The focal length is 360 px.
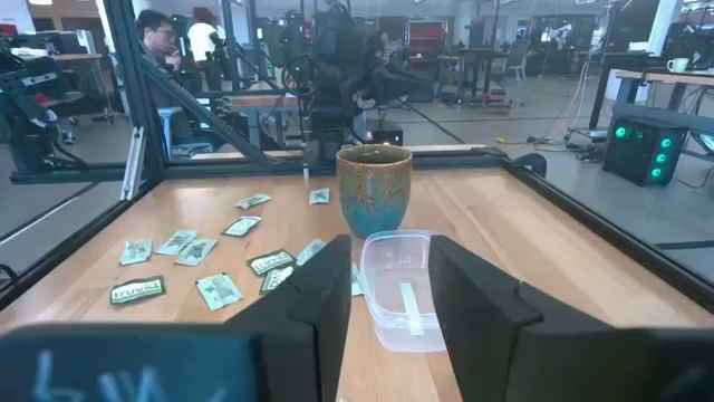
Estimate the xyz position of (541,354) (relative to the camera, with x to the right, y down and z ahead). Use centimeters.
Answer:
(2.8, 2.3, 5.5)

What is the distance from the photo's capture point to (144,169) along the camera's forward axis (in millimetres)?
710

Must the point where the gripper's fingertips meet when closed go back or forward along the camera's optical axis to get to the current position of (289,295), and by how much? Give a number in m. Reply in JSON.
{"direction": "back", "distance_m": 0.040}

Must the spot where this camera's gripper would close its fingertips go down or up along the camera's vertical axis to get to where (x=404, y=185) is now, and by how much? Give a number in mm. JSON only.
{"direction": "up", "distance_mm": 37}

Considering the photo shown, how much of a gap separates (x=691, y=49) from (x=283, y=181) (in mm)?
3440

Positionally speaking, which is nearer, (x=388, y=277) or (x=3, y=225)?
(x=388, y=277)

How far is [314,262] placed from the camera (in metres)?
0.086

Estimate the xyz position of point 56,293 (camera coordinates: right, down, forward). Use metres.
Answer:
(-0.329, 0.101, 0.391)

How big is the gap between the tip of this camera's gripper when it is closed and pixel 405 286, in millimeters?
286

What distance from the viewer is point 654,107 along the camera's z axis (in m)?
3.288

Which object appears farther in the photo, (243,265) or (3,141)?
(3,141)

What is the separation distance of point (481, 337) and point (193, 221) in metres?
0.555

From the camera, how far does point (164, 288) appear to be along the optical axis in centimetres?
39.6

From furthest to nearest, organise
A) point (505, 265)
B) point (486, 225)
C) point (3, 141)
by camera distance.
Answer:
point (3, 141) > point (486, 225) > point (505, 265)

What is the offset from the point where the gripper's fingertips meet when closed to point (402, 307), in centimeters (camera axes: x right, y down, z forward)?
(3.3, 8.6, 24.4)

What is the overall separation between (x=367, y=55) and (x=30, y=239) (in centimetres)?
281.0

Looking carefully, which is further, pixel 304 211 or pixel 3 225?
pixel 3 225

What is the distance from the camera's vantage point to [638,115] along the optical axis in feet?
10.561

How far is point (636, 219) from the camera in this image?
2.466m

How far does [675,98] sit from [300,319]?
4.288 m

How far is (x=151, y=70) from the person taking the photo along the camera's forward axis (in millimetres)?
655

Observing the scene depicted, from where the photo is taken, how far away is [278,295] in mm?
69

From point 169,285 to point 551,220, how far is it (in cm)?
53.0

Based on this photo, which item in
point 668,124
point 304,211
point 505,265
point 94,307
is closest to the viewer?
point 94,307

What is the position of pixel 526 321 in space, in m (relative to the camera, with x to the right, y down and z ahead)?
(0.028, 0.020, 0.061)

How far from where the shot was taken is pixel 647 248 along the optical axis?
0.434 m

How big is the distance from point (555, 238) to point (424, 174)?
1.028 ft
